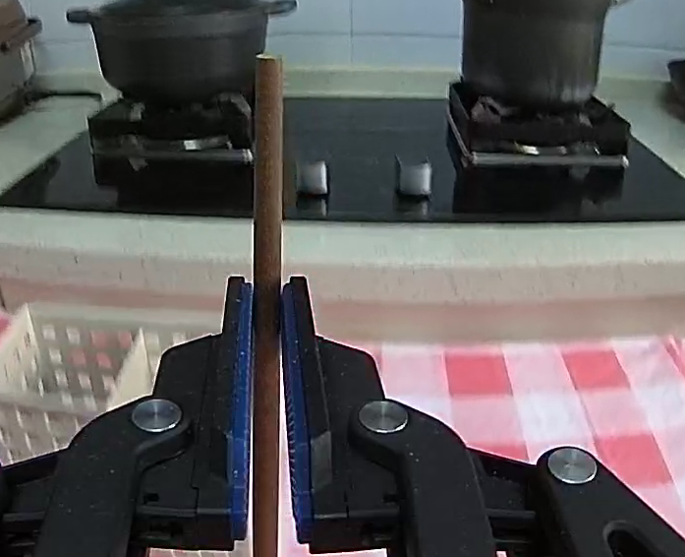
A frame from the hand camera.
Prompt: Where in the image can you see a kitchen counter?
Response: <453, 247>

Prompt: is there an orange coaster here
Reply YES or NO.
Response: NO

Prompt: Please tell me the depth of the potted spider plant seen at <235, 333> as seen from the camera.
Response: no potted spider plant in view

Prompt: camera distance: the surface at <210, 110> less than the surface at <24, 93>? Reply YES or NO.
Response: YES

